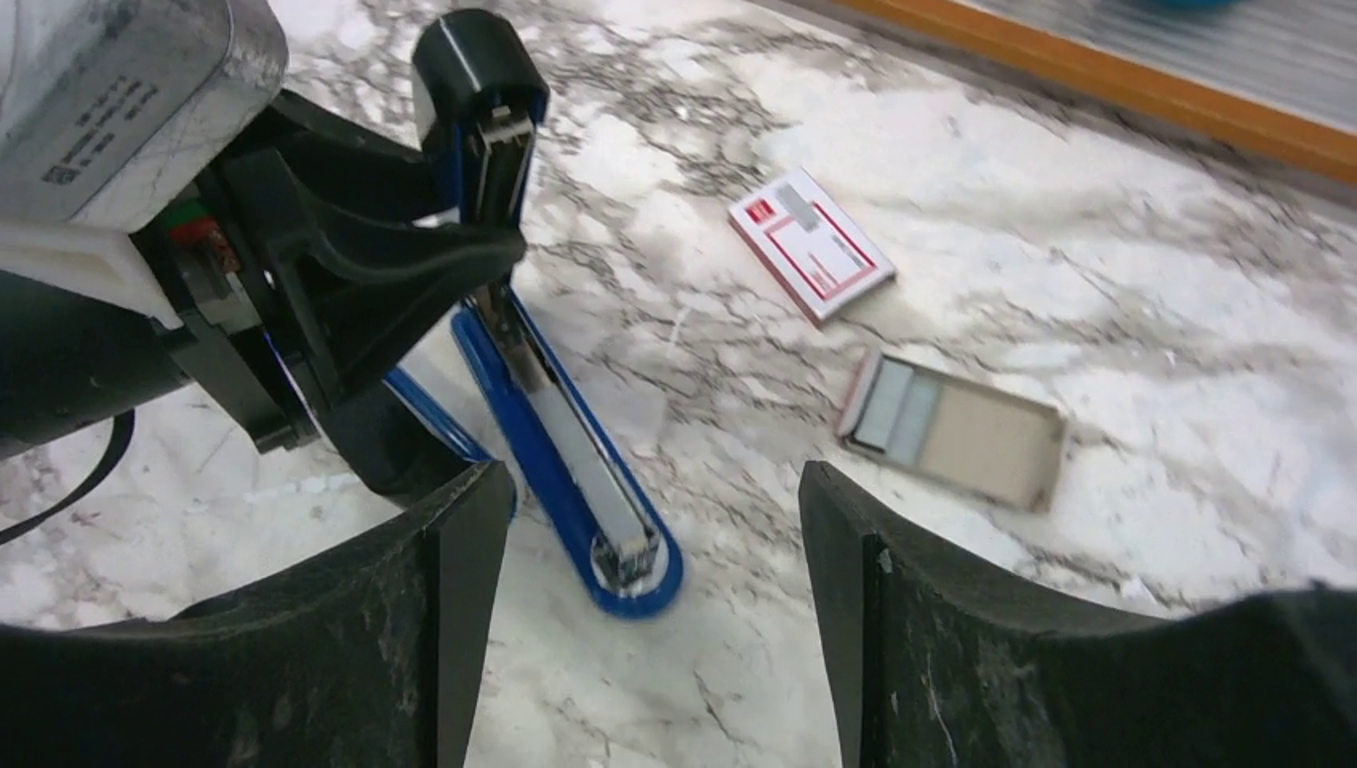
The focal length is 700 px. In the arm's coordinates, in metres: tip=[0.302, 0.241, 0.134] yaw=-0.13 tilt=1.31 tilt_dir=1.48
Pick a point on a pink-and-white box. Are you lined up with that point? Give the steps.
Pink-and-white box: pixel (821, 256)
Where the gripper would land if it went straight down: (717, 575)
Offset right in the picture ~ 0.048 m
Offset up in the picture ~ 0.127 m
Picture right, in the arm's axes = (cos(yaw), sin(yaw)) = (cos(-0.13), sin(-0.13)) = (0.992, -0.130)
Picture up, in the arm's axes = (-sin(yaw), cos(yaw)) = (0.130, 0.992)
Move = offset right * picture right + offset up * picture up = 0.048 * (0.992, -0.130) + 0.127 * (0.130, 0.992) = (0.064, 0.120) m
Target = tip + move = (0.302, 0.241) + (0.064, 0.120) = (0.366, 0.361) m
Length of the move = sqrt(0.064**2 + 0.120**2) = 0.136 m
Lined up (within 0.02 m)? 0.136 >= 0.02, so no
